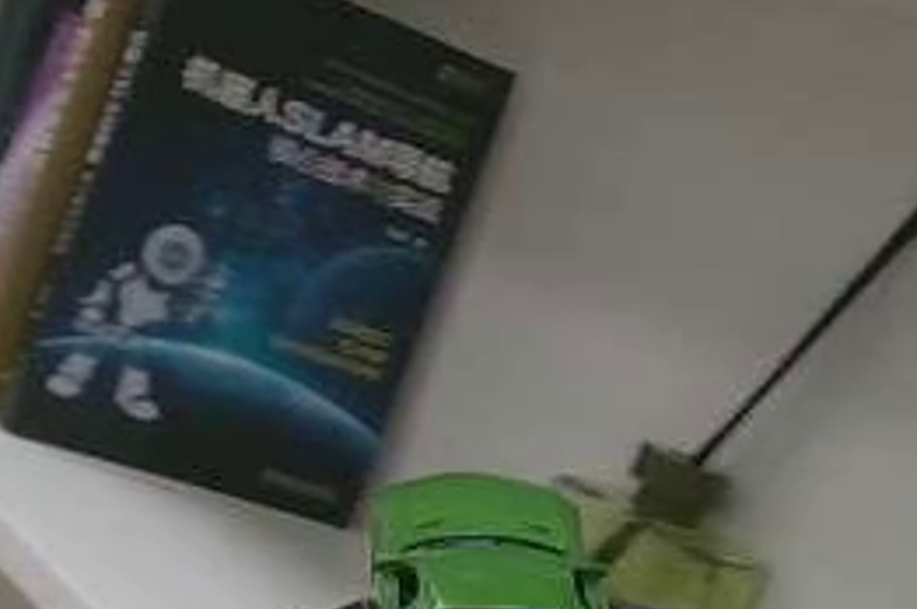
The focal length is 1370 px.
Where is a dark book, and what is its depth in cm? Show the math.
Location: (285, 159)
Edges: (170, 475), (342, 2)
Size in pixels = √((342 − 170)² + (475 − 2)²) = 503 px
Real size ≈ 7.9 cm
Depth = focal length × real size ÷ size in pixels = 1370 × 7.9 ÷ 503 = 21.5 cm
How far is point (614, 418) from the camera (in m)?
0.201
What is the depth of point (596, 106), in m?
0.217
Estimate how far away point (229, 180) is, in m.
0.212
